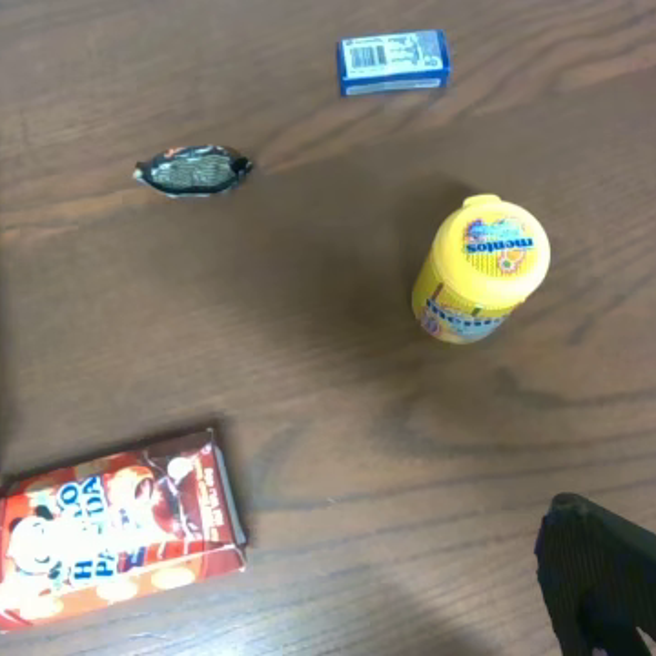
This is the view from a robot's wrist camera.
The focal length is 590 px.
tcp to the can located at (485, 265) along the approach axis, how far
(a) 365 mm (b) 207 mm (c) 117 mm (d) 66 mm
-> b
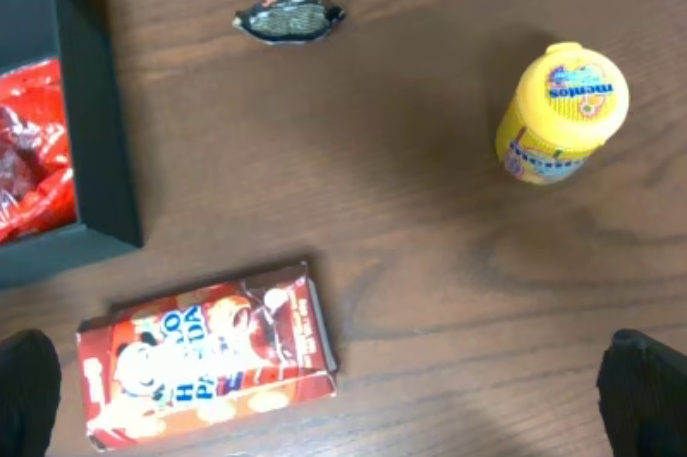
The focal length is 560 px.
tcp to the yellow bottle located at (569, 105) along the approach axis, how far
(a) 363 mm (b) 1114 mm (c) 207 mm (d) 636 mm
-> c
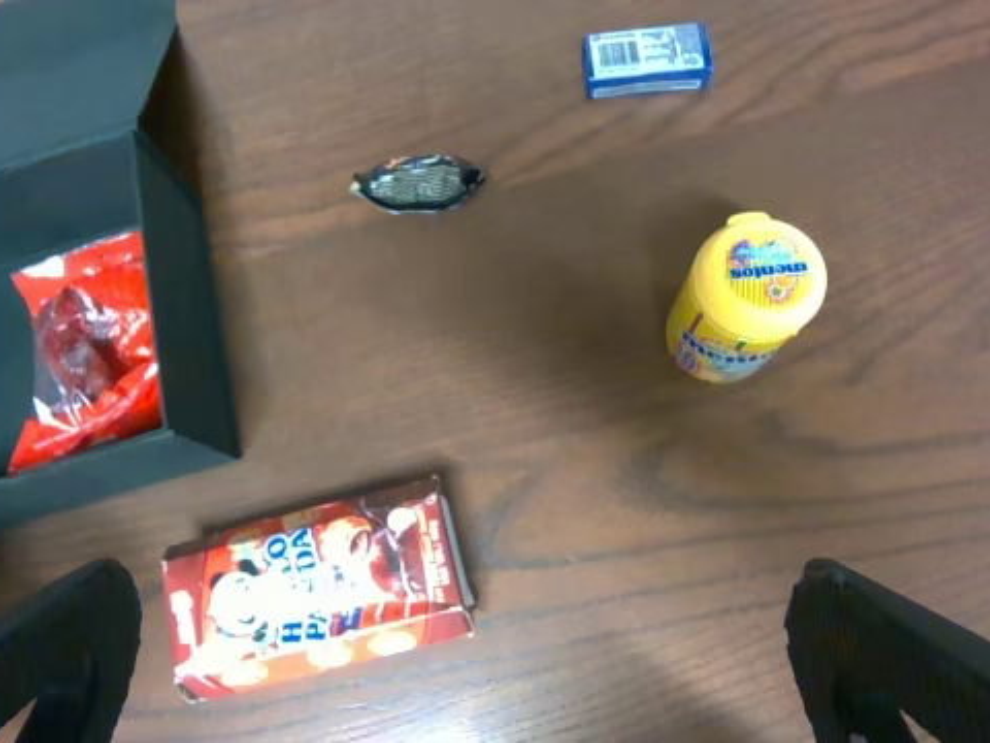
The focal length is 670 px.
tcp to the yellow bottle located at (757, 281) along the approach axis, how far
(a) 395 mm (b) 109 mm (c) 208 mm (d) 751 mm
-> c
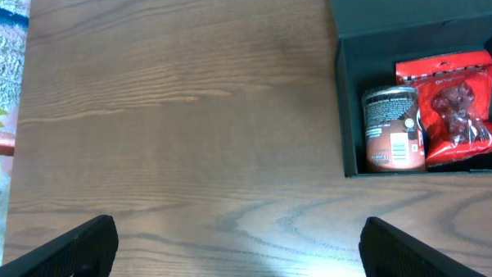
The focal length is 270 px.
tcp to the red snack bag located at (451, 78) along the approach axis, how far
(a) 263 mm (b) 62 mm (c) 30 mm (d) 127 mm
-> a
